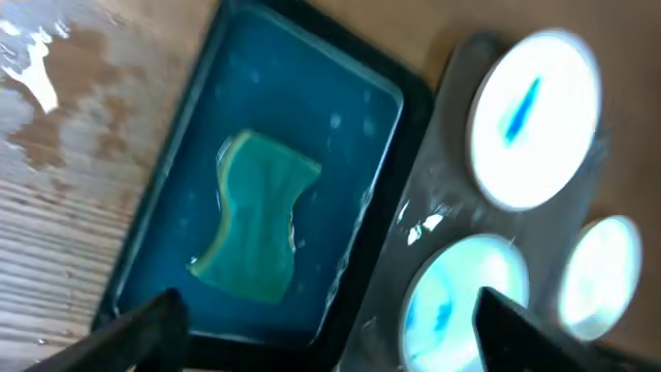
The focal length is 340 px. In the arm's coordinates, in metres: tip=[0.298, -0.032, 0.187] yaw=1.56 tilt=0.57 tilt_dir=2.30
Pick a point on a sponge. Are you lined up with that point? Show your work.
Sponge: pixel (253, 229)
Where the gripper would land: (231, 215)
Gap right in the picture ≈ 0.015 m
Gap up in the picture ≈ -0.012 m
Picture right, in the arm's axes = (cos(yaw), sin(yaw)) = (cos(1.56), sin(1.56)) = (0.011, 1.000)
Picture up, in the arm's axes = (-sin(yaw), cos(yaw)) = (-1.000, 0.011)
Move = gap right × picture right + gap up × picture up = 0.015 × (0.011, 1.000) + (-0.012) × (-1.000, 0.011) = (0.012, 0.015) m
Target = tip + move = (0.298, -0.032) + (0.012, 0.015) = (0.310, -0.017) m
Distance to move = √(0.012² + 0.015²) = 0.019 m
Lined up (within 0.02 m)? 0.019 < 0.02, so yes
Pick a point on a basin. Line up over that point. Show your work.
Basin: pixel (346, 140)
Where the gripper would land: (231, 215)
Gap right in the picture ≈ 0.102 m
Gap up in the picture ≈ 0.058 m
Picture right, in the arm's axes = (cos(yaw), sin(yaw)) = (cos(1.56), sin(1.56)) = (0.011, 1.000)
Picture up, in the arm's axes = (-sin(yaw), cos(yaw)) = (-1.000, 0.011)
Move = gap right × picture right + gap up × picture up = 0.102 × (0.011, 1.000) + 0.058 × (-1.000, 0.011) = (-0.057, 0.103) m
Target = tip + move = (0.298, -0.032) + (-0.057, 0.103) = (0.241, 0.071) m
Distance to move = √((-0.057)² + 0.103²) = 0.118 m
Lined up to begin with (within 0.02 m)? 0.118 ≥ 0.02, so no
